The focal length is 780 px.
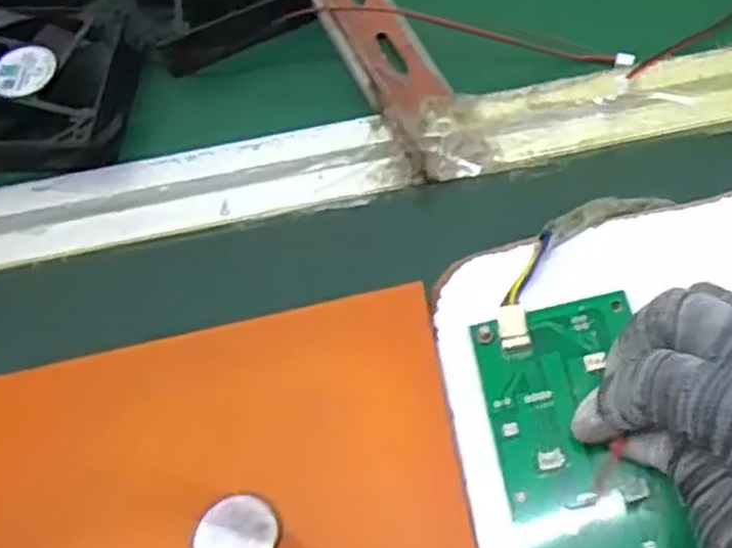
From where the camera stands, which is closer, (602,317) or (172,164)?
(602,317)

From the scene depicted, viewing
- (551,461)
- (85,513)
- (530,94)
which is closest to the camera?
(551,461)

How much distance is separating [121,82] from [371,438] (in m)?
0.213

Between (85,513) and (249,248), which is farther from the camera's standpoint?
(249,248)

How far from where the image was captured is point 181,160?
393 mm

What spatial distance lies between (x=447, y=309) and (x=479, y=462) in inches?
2.44

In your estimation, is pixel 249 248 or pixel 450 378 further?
pixel 249 248

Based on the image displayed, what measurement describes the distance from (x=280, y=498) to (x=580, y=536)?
0.117 meters

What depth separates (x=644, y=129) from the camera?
1.161 ft

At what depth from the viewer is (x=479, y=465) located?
290 millimetres

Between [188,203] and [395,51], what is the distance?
125mm

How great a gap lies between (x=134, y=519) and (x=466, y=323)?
14.2cm

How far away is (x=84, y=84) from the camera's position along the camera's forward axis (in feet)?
1.299

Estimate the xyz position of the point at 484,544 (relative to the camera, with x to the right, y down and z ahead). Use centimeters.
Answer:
(4.4, 9.5, 28.1)

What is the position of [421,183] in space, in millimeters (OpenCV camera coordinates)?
(27, -42, 359)

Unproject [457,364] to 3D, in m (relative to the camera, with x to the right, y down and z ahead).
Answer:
(0.037, 0.035, 0.306)

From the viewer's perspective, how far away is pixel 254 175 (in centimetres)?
37.9

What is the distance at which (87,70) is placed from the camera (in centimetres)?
39.8

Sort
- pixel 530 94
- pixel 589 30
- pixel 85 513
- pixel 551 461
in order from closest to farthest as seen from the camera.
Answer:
pixel 551 461, pixel 85 513, pixel 530 94, pixel 589 30

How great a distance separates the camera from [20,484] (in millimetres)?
315

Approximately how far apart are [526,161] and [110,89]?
0.655 feet

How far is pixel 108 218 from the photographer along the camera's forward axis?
38.5cm

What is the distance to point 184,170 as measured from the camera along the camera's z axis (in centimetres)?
38.9
